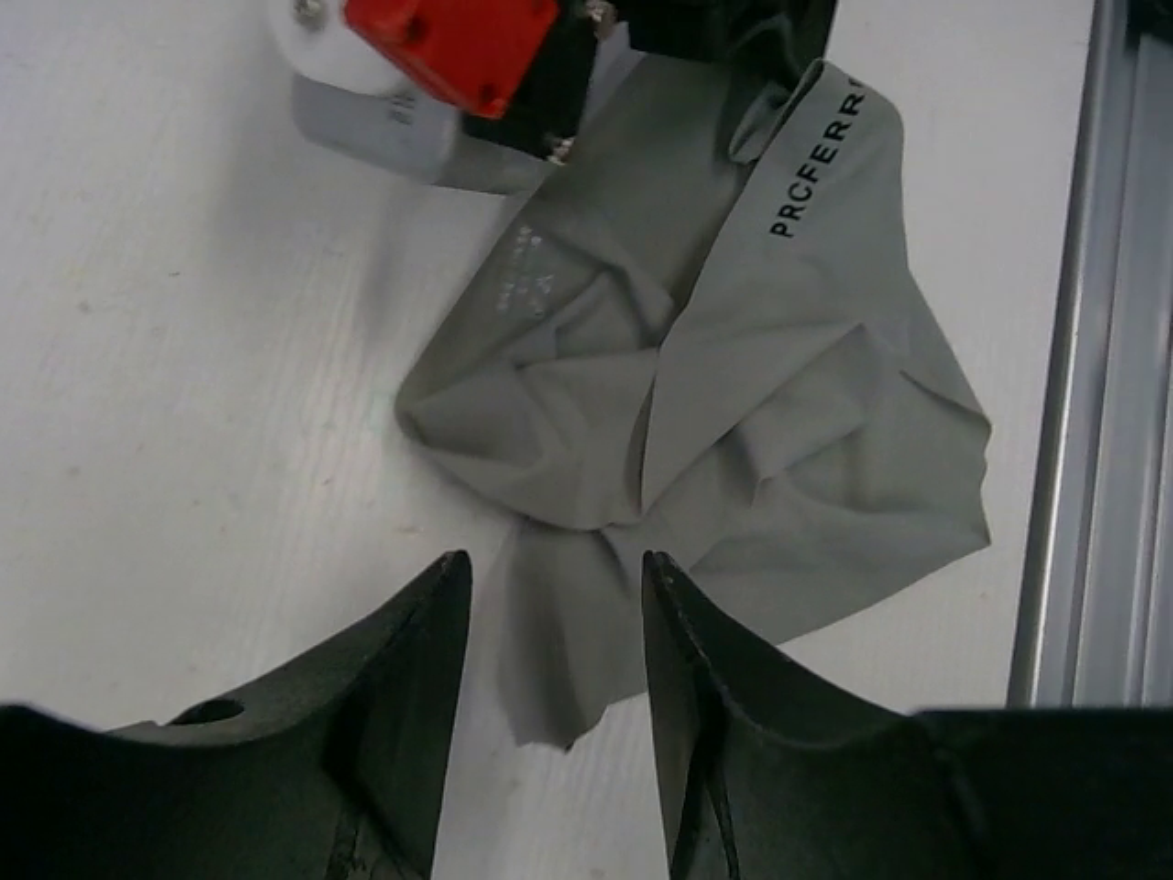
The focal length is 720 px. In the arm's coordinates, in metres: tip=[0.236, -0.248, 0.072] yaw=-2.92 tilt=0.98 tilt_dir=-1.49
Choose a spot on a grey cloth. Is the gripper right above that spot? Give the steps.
Grey cloth: pixel (693, 362)
Where the gripper would land: (522, 554)
Gap right in the image ≈ 0.054 m
Gap up in the image ≈ 0.061 m
Image right, in the arm's axes = (cos(yaw), sin(yaw)) = (cos(-2.92), sin(-2.92)) = (-0.976, -0.220)
Image up, in the arm's axes = (-sin(yaw), cos(yaw)) = (0.220, -0.976)
Move = gap right × image right + gap up × image up = 0.054 × (-0.976, -0.220) + 0.061 × (0.220, -0.976) = (-0.039, -0.071) m
New position = tip + move = (0.236, -0.248) + (-0.039, -0.071) = (0.197, -0.319) m
Distance to move = √((-0.039)² + (-0.071)²) = 0.081 m
Lined up (within 0.02 m)? 0.081 ≥ 0.02, so no
